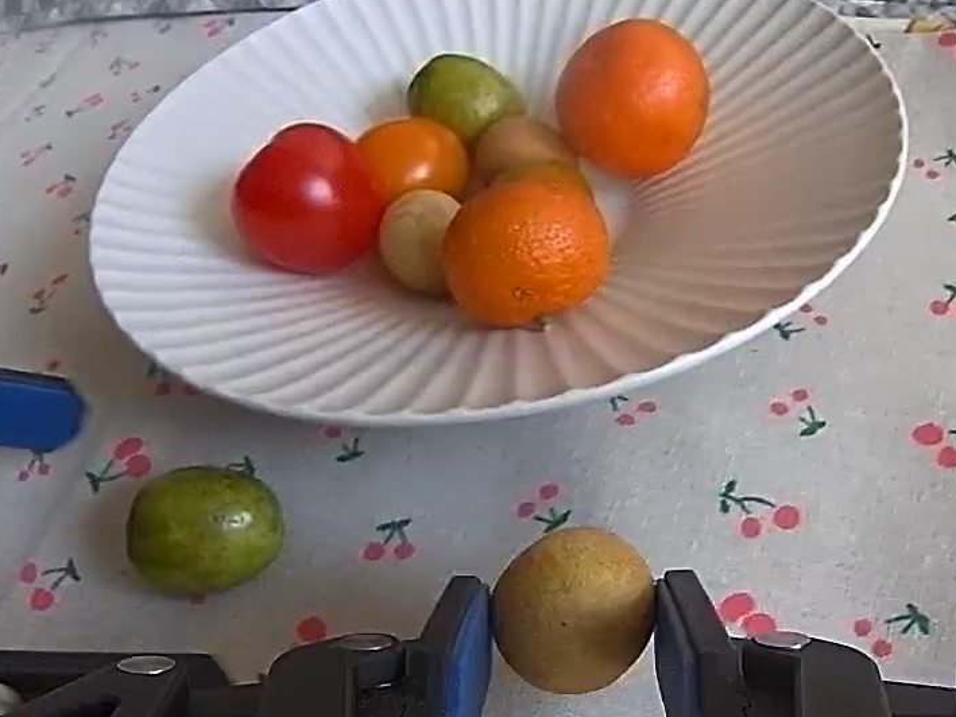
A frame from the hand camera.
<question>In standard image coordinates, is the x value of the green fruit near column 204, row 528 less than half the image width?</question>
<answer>yes</answer>
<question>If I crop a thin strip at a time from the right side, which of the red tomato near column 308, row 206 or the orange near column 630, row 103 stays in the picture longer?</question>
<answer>the red tomato</answer>
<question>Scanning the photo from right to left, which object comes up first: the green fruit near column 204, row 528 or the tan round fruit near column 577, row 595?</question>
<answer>the tan round fruit</answer>
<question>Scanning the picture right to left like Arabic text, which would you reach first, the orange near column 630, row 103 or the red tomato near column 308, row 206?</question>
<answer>the orange</answer>
